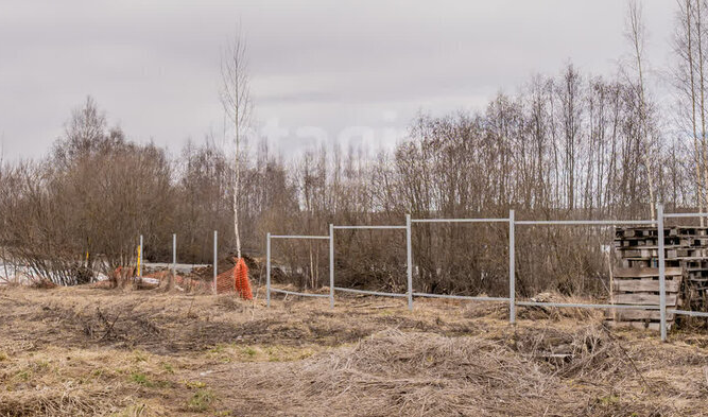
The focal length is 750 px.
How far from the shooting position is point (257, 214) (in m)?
51.9

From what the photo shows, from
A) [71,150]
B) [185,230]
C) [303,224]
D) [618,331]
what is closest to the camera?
[618,331]

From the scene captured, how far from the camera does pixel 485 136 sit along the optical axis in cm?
2032

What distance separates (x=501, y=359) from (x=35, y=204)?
60.7 feet

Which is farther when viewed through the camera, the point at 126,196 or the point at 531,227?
the point at 126,196

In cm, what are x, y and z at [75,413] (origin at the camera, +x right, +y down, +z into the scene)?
(-226, 167, 600)

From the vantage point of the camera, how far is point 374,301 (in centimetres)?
1690

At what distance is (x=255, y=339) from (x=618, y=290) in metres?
5.71

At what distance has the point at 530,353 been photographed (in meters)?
7.86

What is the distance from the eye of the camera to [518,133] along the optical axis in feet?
76.8

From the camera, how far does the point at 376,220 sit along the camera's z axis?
68.3 feet

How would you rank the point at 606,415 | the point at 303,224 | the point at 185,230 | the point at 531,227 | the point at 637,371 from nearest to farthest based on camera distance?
the point at 606,415 < the point at 637,371 < the point at 531,227 < the point at 303,224 < the point at 185,230

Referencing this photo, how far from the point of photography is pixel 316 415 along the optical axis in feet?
19.5

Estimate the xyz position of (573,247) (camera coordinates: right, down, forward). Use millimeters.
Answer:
(5007, 894, 17462)

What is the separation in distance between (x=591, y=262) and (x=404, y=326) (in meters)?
7.19

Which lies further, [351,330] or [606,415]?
[351,330]

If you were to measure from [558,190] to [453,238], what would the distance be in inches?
175

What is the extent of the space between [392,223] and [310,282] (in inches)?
110

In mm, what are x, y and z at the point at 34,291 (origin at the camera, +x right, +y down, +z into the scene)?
(-8323, 2161, 19078)

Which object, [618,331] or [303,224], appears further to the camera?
[303,224]

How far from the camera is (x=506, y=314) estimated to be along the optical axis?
13.7m

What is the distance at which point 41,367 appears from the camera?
24.9ft

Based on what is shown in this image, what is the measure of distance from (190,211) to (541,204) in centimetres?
1416
